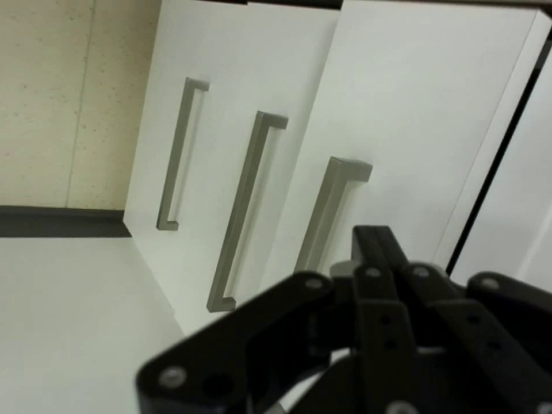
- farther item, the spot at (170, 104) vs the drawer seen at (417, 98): spot at (170, 104)
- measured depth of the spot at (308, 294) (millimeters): 114
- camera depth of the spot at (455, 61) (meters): 0.257
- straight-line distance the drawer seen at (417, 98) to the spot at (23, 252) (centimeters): 76.5
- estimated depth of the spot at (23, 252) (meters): 0.785
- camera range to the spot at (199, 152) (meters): 0.649
